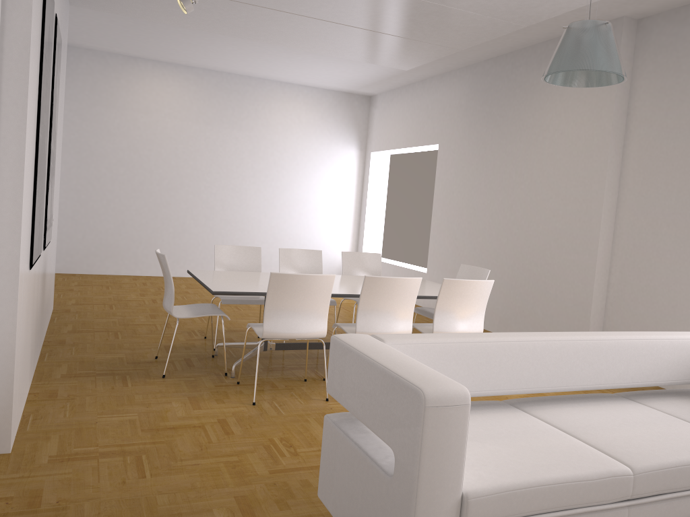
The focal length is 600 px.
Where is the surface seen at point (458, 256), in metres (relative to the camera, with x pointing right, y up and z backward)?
(1.57, -0.14, -8.25)

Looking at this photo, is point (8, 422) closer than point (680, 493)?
No

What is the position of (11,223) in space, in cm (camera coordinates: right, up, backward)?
(-166, 11, -297)

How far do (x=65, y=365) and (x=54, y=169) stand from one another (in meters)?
1.66

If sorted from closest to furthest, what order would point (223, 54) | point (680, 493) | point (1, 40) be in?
point (680, 493) < point (1, 40) < point (223, 54)

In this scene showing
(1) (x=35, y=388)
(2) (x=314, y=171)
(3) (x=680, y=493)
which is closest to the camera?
(3) (x=680, y=493)

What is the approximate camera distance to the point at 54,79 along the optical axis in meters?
4.61

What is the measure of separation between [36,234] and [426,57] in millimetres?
5195

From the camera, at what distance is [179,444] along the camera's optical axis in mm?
3343

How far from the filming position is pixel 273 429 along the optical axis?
12.1 ft

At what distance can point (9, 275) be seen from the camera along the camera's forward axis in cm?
299

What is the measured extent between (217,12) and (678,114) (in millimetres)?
4631

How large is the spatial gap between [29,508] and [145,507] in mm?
477

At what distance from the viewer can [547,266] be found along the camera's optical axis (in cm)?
665

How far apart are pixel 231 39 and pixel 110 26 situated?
1574 millimetres

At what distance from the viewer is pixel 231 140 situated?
1020 cm

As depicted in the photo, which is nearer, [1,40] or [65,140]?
[1,40]

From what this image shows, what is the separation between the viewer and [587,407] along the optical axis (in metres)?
2.91

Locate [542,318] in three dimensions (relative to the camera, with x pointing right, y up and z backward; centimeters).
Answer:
(221, -81, -669)

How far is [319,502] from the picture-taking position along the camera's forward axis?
9.26 ft

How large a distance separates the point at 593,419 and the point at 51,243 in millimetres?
4937

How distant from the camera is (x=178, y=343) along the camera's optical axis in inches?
220

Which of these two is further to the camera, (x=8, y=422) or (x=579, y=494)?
(x=8, y=422)
